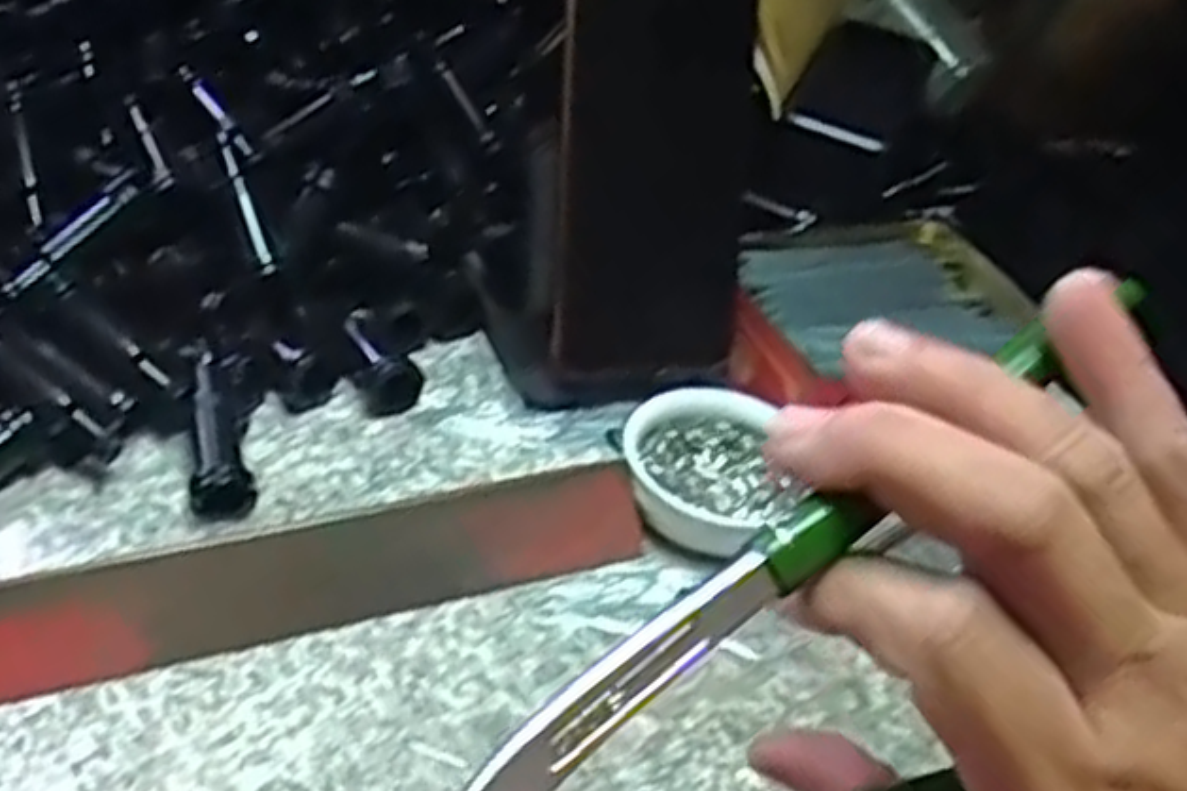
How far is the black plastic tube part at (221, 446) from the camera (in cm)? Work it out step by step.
Opposite edges: (217, 355), (216, 521)
True span ≈ 6.0 cm
Span in pixels = √((217 - 216)² + (521 - 355)²) = 166 px
Focal length ≈ 1290 px
Distance from the camera = focal length × true span / span in pixels = 1290 × 6.0 / 166 = 46.6 cm
